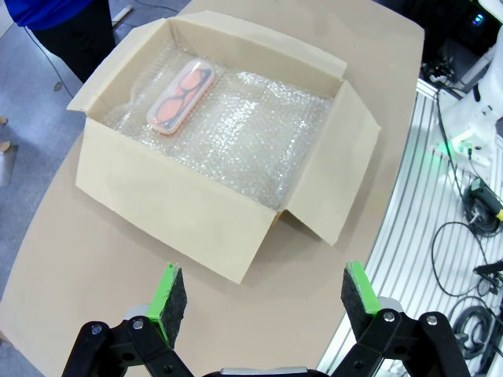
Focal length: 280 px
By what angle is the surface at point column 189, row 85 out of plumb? About 86 deg
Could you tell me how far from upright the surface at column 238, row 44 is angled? About 9 deg
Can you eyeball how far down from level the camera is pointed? About 74 deg
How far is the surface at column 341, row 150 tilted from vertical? About 55 deg
